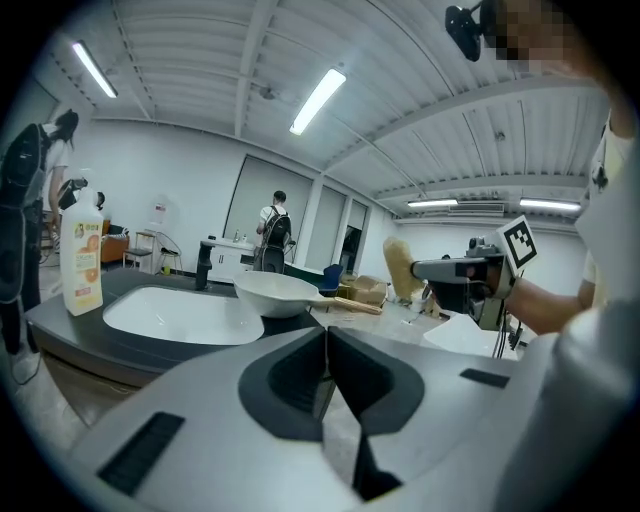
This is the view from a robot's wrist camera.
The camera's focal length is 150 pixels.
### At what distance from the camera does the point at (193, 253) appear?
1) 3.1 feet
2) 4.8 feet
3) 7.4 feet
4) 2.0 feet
3)

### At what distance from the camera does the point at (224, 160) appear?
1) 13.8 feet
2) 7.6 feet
2)

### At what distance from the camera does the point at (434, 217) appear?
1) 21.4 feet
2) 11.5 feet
2)

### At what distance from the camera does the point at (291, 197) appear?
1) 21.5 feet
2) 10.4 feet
2)

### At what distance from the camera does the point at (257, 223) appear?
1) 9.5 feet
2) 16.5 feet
1)

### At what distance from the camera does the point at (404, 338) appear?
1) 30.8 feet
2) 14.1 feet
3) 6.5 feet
3)

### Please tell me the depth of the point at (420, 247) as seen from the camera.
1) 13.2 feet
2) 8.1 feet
1)

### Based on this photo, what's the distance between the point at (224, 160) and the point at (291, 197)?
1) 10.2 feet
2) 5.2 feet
2)

